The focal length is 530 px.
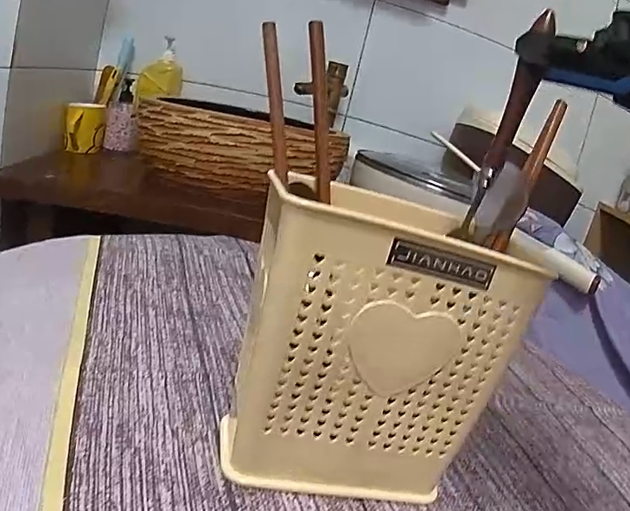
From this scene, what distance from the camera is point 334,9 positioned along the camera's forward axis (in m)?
1.14

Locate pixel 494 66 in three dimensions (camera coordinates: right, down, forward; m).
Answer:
(0.438, -0.472, 1.176)

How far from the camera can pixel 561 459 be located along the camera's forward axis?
38.2 cm

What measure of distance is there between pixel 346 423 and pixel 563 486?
212 mm

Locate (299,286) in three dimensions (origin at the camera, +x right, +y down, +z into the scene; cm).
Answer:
(-0.7, 1.3, 22.6)

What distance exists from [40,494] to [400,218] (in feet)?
0.77

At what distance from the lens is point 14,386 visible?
278mm

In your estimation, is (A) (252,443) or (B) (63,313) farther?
(B) (63,313)

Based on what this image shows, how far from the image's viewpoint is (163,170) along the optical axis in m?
0.85

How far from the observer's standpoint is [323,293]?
0.23 meters

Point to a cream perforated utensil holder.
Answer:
(385, 369)

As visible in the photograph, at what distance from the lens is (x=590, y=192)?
1.26 metres

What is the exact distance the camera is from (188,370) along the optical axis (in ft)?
1.15

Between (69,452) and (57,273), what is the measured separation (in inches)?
9.35

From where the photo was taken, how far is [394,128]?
1.22 meters

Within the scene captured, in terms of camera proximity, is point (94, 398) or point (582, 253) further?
point (582, 253)

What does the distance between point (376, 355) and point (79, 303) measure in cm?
26.4

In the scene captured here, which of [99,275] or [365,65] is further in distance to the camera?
[365,65]
